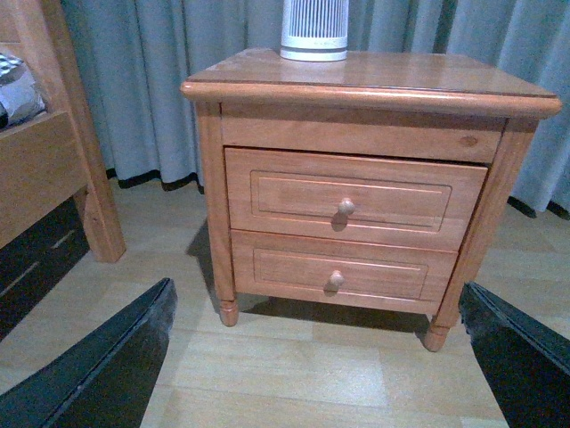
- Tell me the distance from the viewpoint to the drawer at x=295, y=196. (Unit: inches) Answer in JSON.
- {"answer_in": 19.8}
